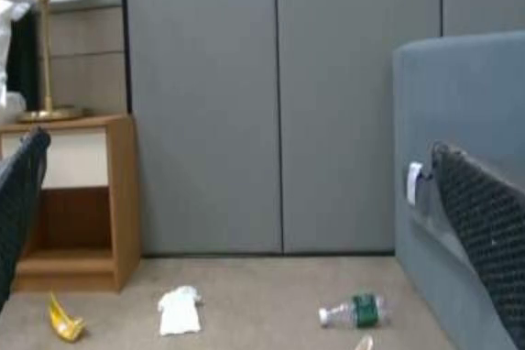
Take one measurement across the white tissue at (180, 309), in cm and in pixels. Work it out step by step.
True size: about 10.8 cm
Endpoints: (160, 311), (197, 308)
Apparent size = sqrt((197 - 160)^2 + (311 - 308)^2) = 37 px
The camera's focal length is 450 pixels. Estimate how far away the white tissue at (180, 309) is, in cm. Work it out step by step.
Distance from the camera = focal length * true size / apparent size = 450 * 10.8 / 37 = 131.4 cm
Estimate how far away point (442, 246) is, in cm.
109.0
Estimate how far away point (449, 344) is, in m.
1.078
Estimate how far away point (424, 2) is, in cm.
155.0
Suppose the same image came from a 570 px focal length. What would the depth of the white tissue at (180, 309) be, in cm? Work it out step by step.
Distance from the camera = focal length * true size / apparent size = 570 * 10.8 / 37 = 166.4 cm
